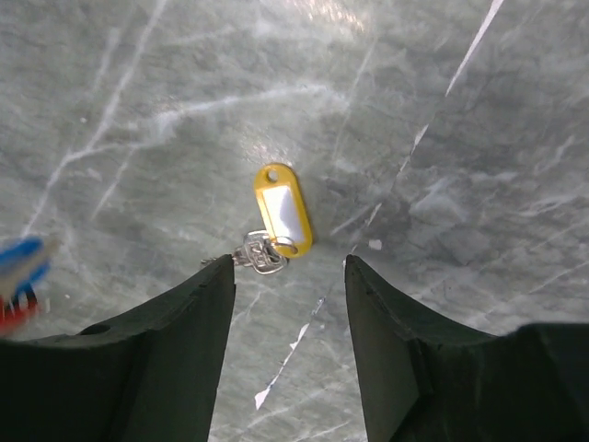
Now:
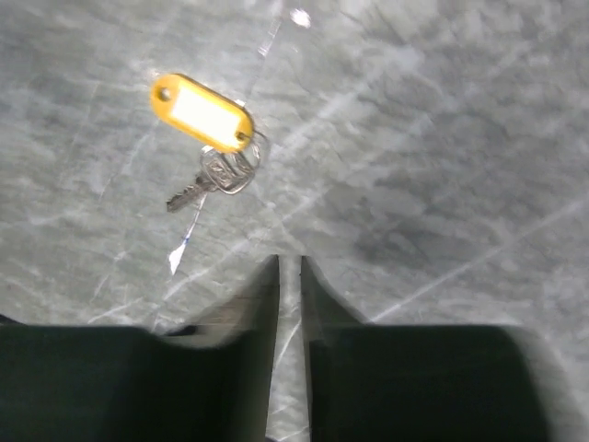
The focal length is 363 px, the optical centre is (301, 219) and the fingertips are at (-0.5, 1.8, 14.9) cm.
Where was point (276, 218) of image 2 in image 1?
[349, 376]
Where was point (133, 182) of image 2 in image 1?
[229, 343]
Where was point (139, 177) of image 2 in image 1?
[234, 339]
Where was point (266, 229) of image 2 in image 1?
[340, 383]
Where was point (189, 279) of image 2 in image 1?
[271, 414]
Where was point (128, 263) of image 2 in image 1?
[219, 398]
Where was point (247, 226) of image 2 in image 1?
[324, 379]
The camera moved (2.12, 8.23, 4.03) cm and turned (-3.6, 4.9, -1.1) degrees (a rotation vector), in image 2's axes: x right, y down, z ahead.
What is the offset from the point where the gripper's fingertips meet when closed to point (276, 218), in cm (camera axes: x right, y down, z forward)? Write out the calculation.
Match in image 1: (349, 376)
Lens distortion: small
Corrected for the turn = (349, 376) rotated by (3.6, -4.9, 1.1) degrees = (314, 349)
Disparity in y = 349 - 218 = 131 px
Pixels from centre = 349 - 219 = 130 px
Depth = (focal length * move down - pixels from centre * move ahead) / disparity = (363 * 8.23 - 130 * 4.03) / 131 = (2987.49 - 523.9) / 131 = 2463.59 / 131 = 18.8 cm
Right of the camera = (x - centre x) * depth / focal length = (276 - 301) * 18.8 / 363 = -1.3 cm
Down from the camera = (y - centre y) * depth / focal length = (218 - 219) * 18.8 / 363 = -0.1 cm
Offset = (right, down, depth) - fingertips = (-1.3, -0.1, 18.8) - (-0.5, 1.8, 14.9) = (-0.8, -1.9, 3.9) cm
Between the fingers? no
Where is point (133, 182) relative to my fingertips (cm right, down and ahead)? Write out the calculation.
Match in image 1: (229, 343)
Lens distortion: small
Corrected for the turn = (229, 343) rotated by (3.6, -4.9, 1.1) degrees = (196, 319)
Disparity in y = 319 - 182 = 137 px
Pixels from centre = 319 - 219 = 100 px
Depth = (focal length * move down - pixels from centre * move ahead) / disparity = (363 * 8.23 - 100 * 4.03) / 137 = (2987.49 - 403) / 137 = 2584.49 / 137 = 18.9 cm
Right of the camera = (x - centre x) * depth / focal length = (133 - 301) * 18.9 / 363 = -8.7 cm
Down from the camera = (y - centre y) * depth / focal length = (182 - 219) * 18.9 / 363 = -1.9 cm
Offset = (right, down, depth) - fingertips = (-8.7, -1.9, 18.9) - (-0.5, 1.8, 14.9) = (-8.2, -3.7, 4.0) cm
Between the fingers? no
